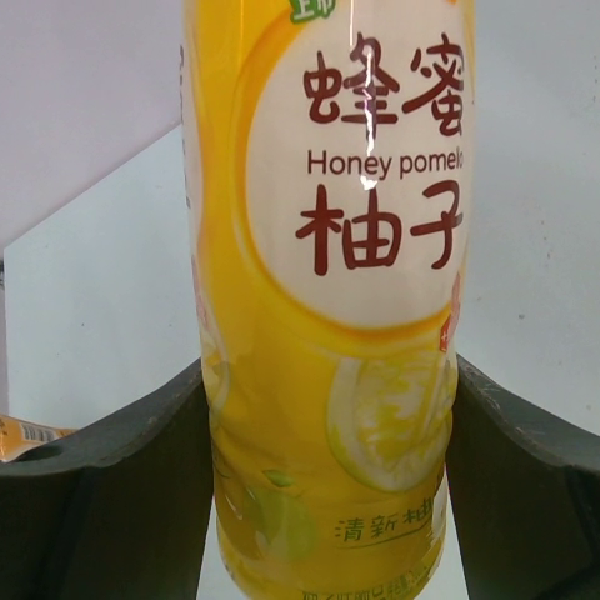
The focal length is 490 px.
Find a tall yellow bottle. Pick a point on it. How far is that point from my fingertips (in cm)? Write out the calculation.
Where the fingertips would meet: at (334, 361), depth ≈ 14.9 cm
Tall yellow bottle: at (329, 109), depth ≈ 7.7 cm
Forward = object depth - fingertip depth = 7.7 - 14.9 = -7.2 cm
Right of the fingertips ≈ 0.0 cm
Down from the fingertips ≈ -4.9 cm
Straight-line distance = √(forward² + right² + down²) = √((-7.2)² + 0.0² + (-4.9)²) = 8.7 cm
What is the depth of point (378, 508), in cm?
10.3
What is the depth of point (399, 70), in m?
0.079
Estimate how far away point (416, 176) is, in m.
0.085
